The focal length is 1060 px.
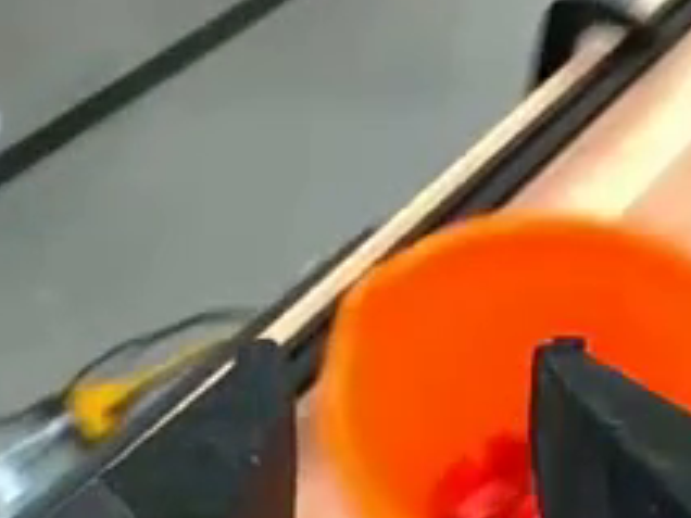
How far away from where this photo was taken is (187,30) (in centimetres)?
207.6

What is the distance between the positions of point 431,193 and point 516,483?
0.204 metres

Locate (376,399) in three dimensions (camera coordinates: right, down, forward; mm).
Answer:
(11, 53, 403)

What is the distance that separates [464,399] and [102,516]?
15.41 inches

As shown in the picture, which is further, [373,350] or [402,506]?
[402,506]

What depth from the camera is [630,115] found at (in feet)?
2.130

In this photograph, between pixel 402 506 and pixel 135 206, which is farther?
pixel 135 206

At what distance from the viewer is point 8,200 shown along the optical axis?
1.784 meters

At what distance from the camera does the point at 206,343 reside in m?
1.586

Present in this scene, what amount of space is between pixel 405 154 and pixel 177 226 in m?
0.411

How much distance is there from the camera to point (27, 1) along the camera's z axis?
7.057ft

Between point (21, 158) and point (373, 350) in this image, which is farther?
point (21, 158)

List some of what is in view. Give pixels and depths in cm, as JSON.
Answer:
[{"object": "orange bucket", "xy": [676, 340], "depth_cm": 41.8}]

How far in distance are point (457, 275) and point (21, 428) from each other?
3.971 ft

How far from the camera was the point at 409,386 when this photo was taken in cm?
42.4

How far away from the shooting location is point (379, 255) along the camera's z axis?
56.2cm

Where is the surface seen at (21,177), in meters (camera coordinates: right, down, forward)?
(-0.564, -0.142, 1.818)

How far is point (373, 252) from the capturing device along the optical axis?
1.859ft
